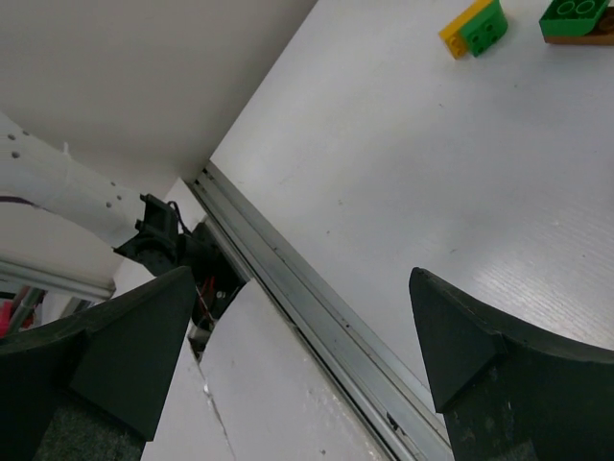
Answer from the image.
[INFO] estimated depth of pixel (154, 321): 11.3cm
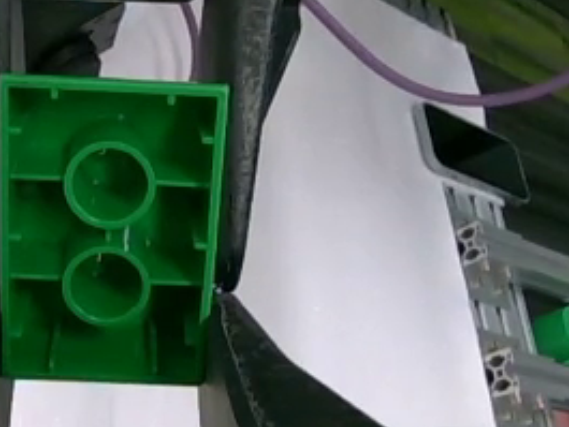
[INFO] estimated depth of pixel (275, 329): 59.3cm
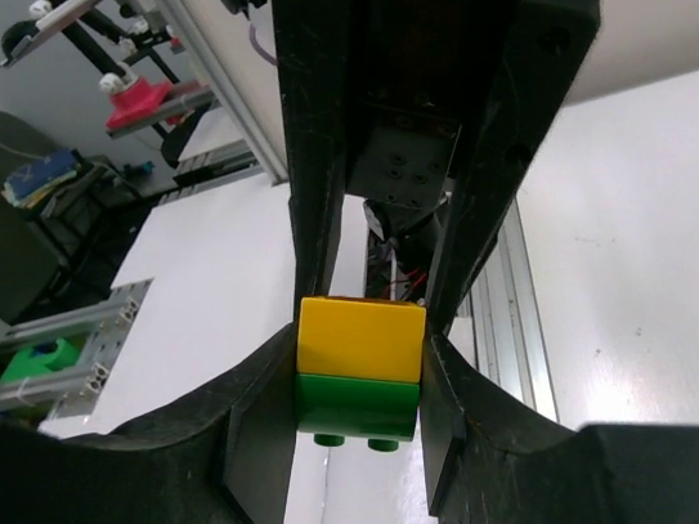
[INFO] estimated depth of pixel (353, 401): 12.7cm
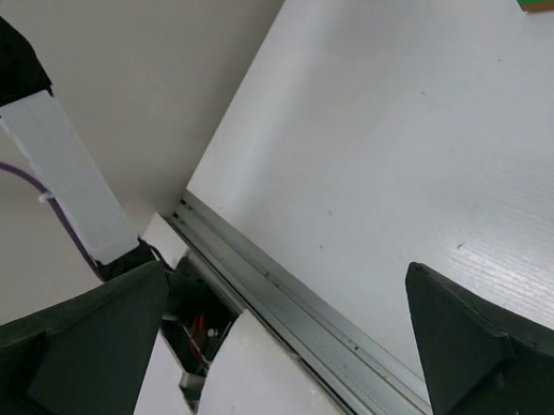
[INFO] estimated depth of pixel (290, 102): 62.6cm
